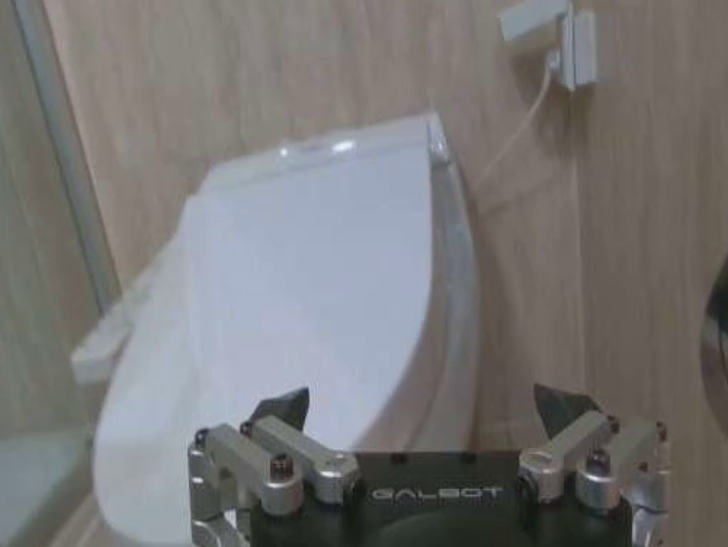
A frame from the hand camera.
**Compute the depth of the spot at column 369, row 415 in camera coordinates. In cm, please.**
40.6 cm

**I'm trying to tell which is farther from the camera, the spot at column 167, row 195 or the spot at column 690, row 442.**
The spot at column 167, row 195

**Say the depth of the spot at column 263, row 207. In cm, please.**
64.7 cm

